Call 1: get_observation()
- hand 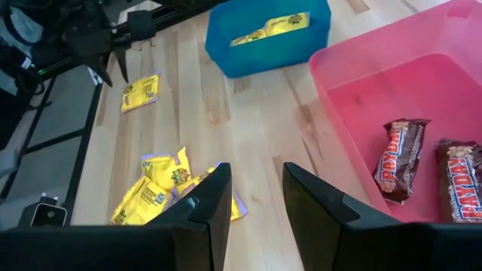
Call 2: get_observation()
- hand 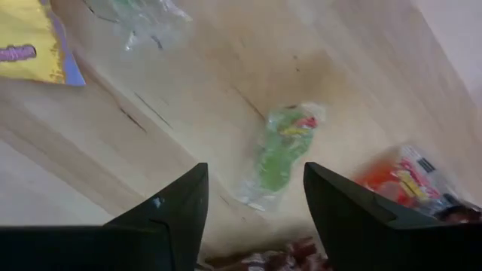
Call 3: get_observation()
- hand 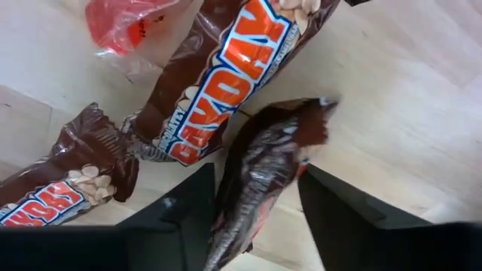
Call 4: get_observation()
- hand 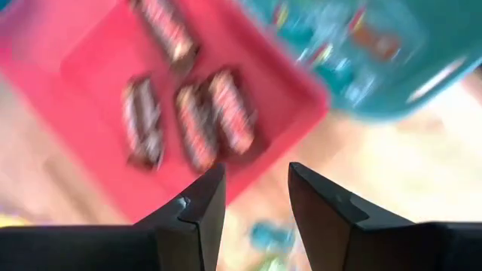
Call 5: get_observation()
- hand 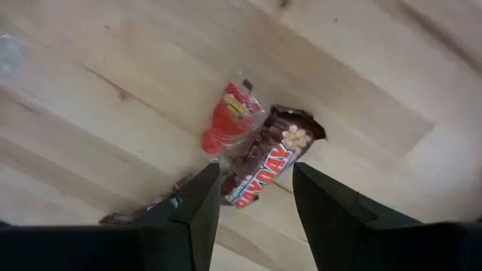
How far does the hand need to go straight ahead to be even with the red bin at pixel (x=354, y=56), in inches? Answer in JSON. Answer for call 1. {"value_in": 9}
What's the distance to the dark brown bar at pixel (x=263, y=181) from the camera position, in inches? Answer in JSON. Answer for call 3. {"value_in": 3}
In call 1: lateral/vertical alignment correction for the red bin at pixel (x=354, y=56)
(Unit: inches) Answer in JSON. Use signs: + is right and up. {"right_in": 5, "up_in": 2}
